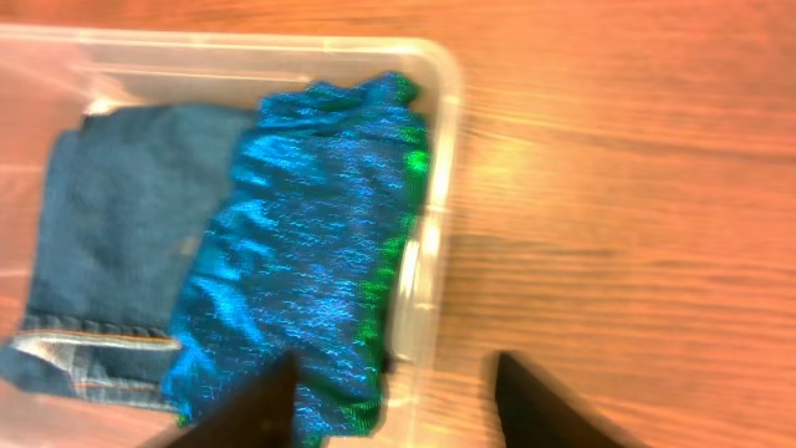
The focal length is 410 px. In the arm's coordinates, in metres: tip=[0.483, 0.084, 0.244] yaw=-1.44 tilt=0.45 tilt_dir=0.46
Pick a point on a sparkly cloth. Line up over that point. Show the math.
Sparkly cloth: at (289, 284)
Where the gripper would land: (430, 287)
Error right in the image: about -0.087 m
Error up in the image: about -0.005 m
Image right, in the arm's axes = (cos(yaw), sin(yaw)) = (cos(-1.44), sin(-1.44)) = (0.130, -0.991)
Image up, in the arm's axes = (-sin(yaw), cos(yaw)) = (0.991, 0.130)
Move = error right * image right + error up * image up = -0.087 * (0.130, -0.991) + (-0.005) * (0.991, 0.130) = (-0.016, 0.086) m
Goal = tip + move = (0.483, 0.084) + (-0.016, 0.086) = (0.467, 0.170) m
Length of the move = sqrt((-0.016)^2 + 0.086^2) = 0.087 m
Lined up before the move (within 0.02 m)? 0.087 >= 0.02, so no
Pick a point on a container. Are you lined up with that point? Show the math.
Container: at (76, 72)
Where the gripper would land: (430, 287)
Error right in the image: about -0.287 m
Error up in the image: about 0.151 m
Image right, in the arm's axes = (cos(yaw), sin(yaw)) = (cos(-1.44), sin(-1.44)) = (0.130, -0.991)
Image up, in the arm's axes = (-sin(yaw), cos(yaw)) = (0.991, 0.130)
Move = error right * image right + error up * image up = -0.287 * (0.130, -0.991) + 0.151 * (0.991, 0.130) = (0.112, 0.304) m
Goal = tip + move = (0.483, 0.084) + (0.112, 0.304) = (0.595, 0.388) m
Length of the move = sqrt(0.112^2 + 0.304^2) = 0.324 m
Lined up (within 0.02 m)? 0.324 >= 0.02, so no
